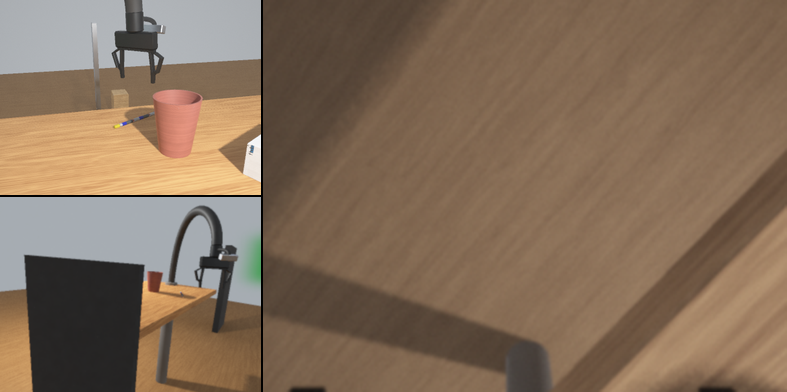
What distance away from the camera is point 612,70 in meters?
0.972

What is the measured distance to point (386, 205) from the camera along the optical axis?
40.04 inches

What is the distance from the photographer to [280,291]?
1051mm

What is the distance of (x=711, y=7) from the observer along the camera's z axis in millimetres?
953

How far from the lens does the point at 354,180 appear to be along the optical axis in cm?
100.4

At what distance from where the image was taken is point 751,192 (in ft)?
0.726

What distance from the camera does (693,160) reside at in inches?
39.97
